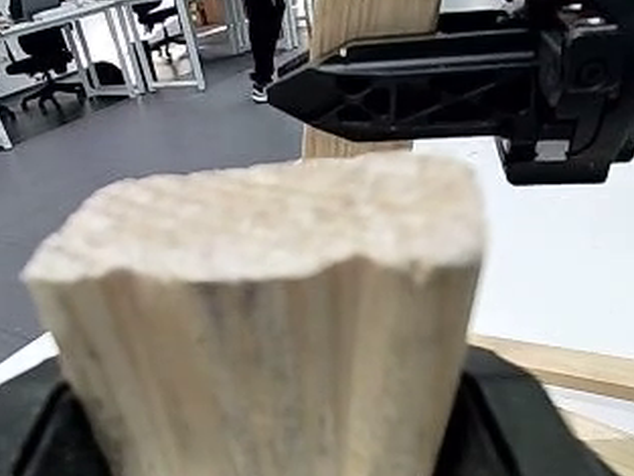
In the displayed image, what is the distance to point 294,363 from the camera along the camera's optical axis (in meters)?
0.063

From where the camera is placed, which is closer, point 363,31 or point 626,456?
point 363,31

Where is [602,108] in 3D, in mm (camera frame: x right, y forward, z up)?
(72, 164, 32)

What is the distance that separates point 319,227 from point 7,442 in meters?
0.040

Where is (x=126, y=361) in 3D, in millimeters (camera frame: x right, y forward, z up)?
(-20, 64, -13)

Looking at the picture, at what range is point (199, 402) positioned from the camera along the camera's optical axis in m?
0.066

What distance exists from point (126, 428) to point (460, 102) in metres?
0.133

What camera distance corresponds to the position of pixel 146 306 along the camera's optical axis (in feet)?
0.201

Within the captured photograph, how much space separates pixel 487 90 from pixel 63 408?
138 mm

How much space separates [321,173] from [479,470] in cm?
3.9

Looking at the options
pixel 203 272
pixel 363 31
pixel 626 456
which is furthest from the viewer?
pixel 626 456

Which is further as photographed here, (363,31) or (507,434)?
(363,31)

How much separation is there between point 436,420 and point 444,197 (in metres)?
0.025

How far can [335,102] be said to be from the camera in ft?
0.586

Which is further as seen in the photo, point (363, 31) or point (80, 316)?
point (363, 31)

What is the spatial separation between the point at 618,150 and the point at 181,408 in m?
0.154

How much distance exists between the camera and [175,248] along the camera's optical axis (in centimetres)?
6.4

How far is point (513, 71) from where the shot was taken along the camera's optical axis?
166mm

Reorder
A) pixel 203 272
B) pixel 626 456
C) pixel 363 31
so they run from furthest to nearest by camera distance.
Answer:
1. pixel 626 456
2. pixel 363 31
3. pixel 203 272

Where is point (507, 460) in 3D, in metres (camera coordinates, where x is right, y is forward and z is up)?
(0.019, 0.059, -0.022)

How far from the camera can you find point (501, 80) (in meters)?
0.167

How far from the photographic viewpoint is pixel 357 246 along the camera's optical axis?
61mm

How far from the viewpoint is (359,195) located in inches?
2.76
